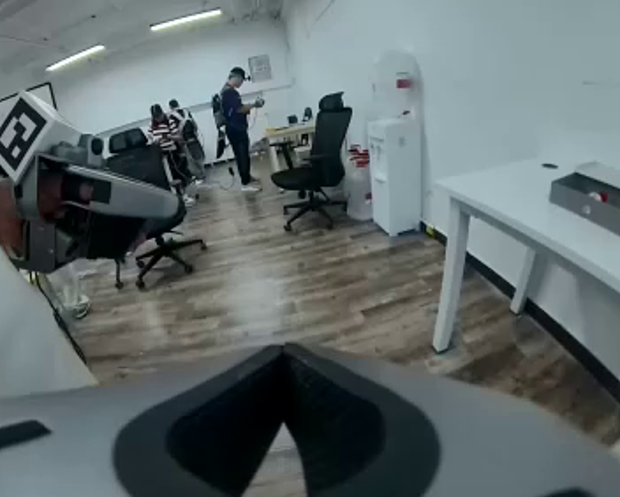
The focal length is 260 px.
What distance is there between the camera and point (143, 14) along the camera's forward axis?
2.451 meters

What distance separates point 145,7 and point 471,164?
422.0 centimetres

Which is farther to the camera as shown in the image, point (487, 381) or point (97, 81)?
point (97, 81)

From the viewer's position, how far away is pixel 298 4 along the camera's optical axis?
2.609 m

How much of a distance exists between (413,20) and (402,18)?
10.5 centimetres

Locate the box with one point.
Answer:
[606,198]

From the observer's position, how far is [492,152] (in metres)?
1.052

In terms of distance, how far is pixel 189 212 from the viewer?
106.67 inches

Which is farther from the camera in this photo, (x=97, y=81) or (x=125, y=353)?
(x=97, y=81)

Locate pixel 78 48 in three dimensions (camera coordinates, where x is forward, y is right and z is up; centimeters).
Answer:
(254.6, -356.9, 302.3)

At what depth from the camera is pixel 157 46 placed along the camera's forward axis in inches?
125.38

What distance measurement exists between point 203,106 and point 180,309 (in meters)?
3.775

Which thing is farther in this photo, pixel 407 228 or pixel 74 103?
pixel 74 103

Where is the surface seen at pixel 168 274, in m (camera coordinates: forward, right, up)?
(1.723, -0.986, -0.196)

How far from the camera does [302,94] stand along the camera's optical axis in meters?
3.732

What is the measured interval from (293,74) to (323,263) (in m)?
3.757

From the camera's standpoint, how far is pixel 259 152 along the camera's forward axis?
4036 mm

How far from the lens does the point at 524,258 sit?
3.320 ft
